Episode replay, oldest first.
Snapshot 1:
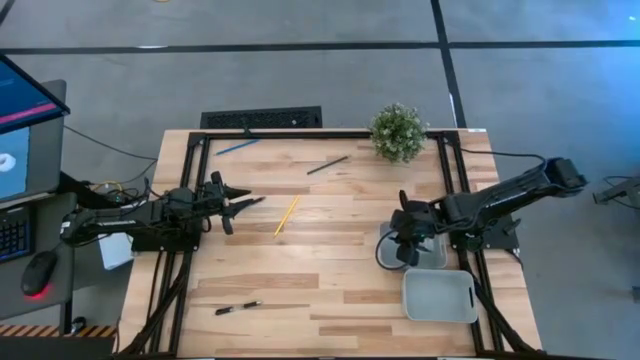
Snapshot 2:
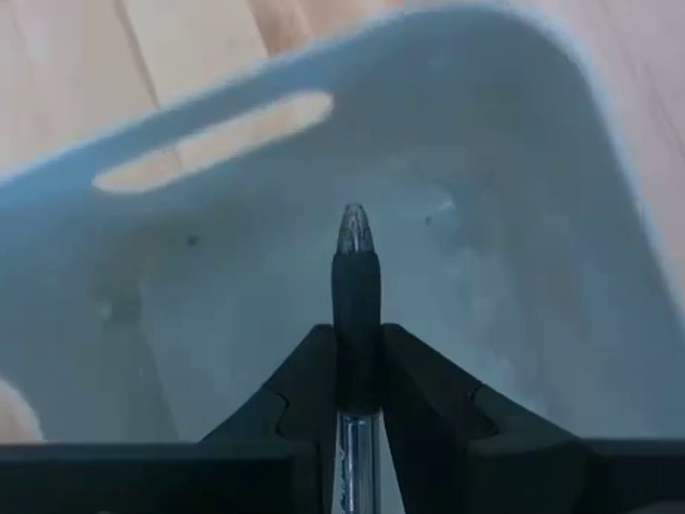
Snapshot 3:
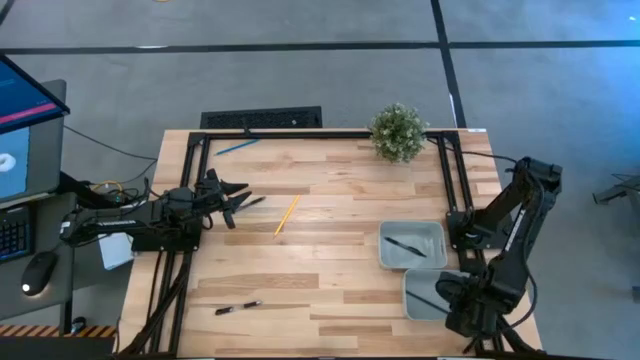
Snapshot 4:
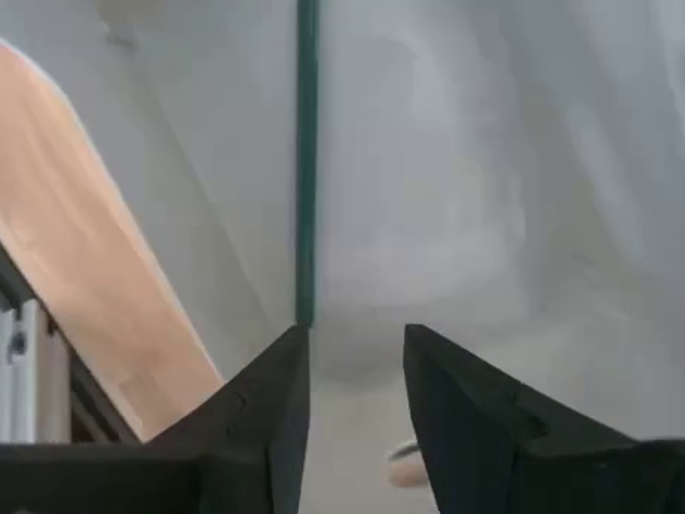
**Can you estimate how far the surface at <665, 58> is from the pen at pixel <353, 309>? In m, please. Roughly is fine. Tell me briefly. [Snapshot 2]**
Best guess: 0.13 m.

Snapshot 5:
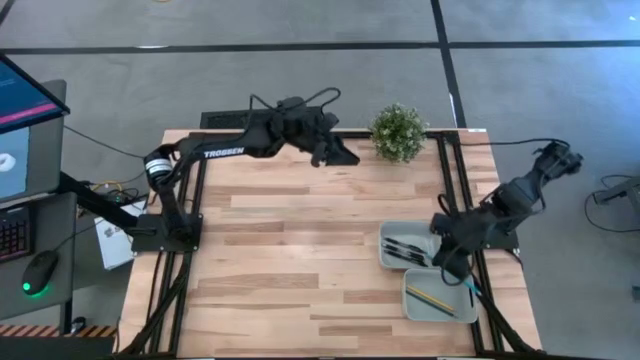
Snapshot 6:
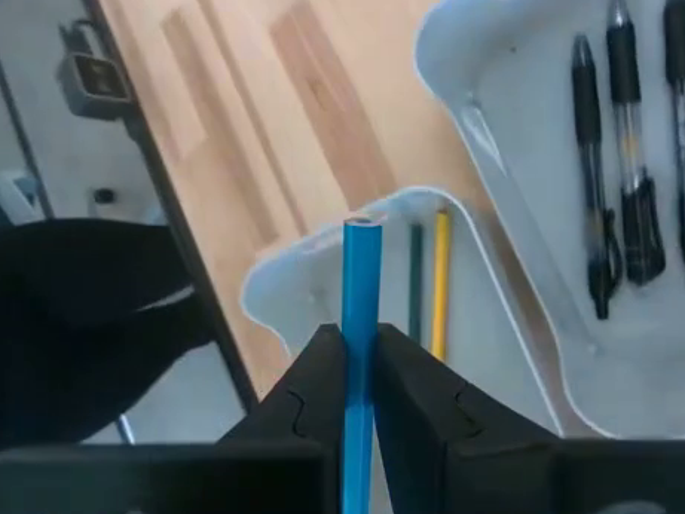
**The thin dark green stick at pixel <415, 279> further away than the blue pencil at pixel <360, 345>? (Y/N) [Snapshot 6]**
Y.

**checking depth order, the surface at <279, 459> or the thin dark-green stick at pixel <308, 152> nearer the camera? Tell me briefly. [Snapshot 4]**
the surface at <279, 459>

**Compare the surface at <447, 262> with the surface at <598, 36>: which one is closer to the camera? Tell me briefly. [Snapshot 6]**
the surface at <598, 36>

